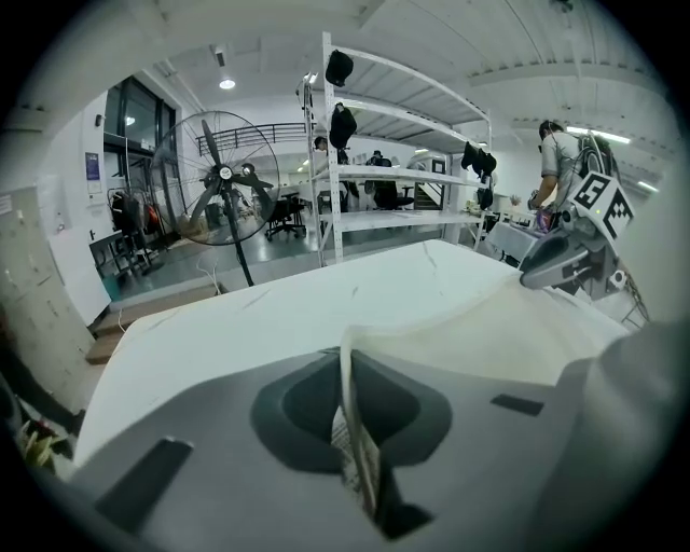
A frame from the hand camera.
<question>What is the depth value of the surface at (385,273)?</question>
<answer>The camera is 10.5 inches from the surface at (385,273).</answer>
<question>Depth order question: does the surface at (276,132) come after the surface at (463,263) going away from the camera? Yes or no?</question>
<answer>Yes.</answer>
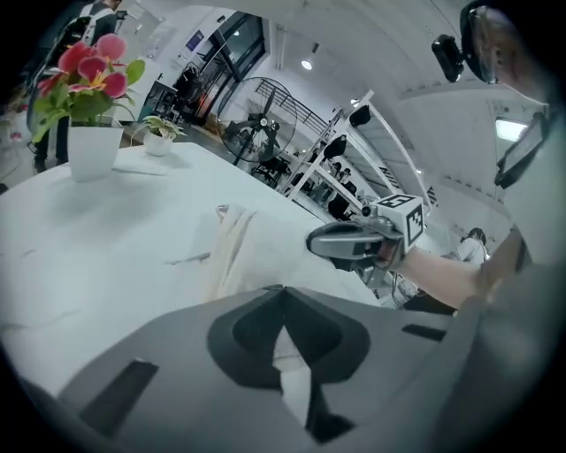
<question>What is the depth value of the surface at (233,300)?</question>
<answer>The camera is 3.0 inches from the surface at (233,300).</answer>
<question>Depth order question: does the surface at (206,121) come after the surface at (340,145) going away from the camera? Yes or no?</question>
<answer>Yes.</answer>
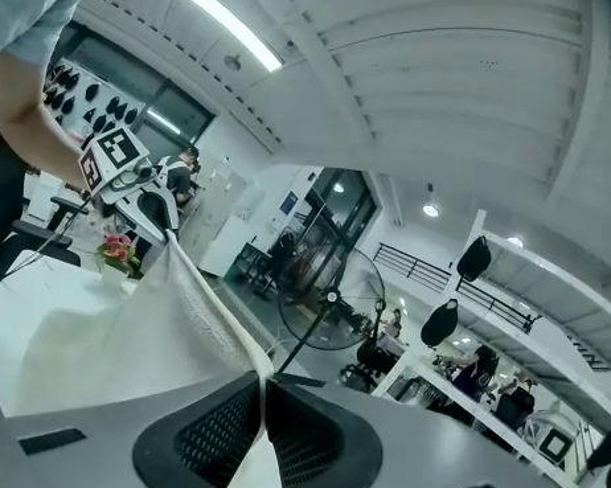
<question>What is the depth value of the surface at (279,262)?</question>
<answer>The camera is 171.8 inches from the surface at (279,262).</answer>
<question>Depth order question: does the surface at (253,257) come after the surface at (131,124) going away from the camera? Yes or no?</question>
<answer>Yes.</answer>
